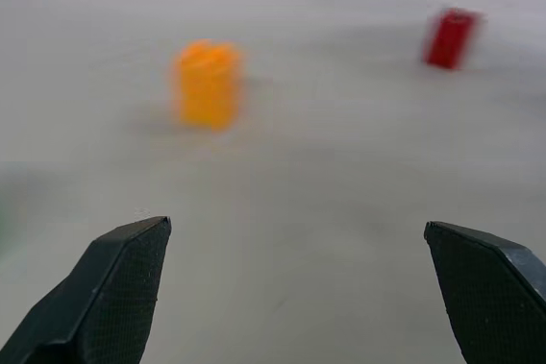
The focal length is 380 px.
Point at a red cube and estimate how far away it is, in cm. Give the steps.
Pixel: (447, 49)
Opposite edges: (435, 31), (468, 45)
Apparent span = √((468 − 435)² + (45 − 31)²) = 36 px
True span ≈ 3.1 cm
Depth = focal length × true span ÷ apparent span = 380 × 3.1 ÷ 36 = 32.7 cm
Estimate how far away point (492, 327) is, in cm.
7.2
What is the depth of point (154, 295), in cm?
8.9
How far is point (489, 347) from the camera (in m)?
0.073
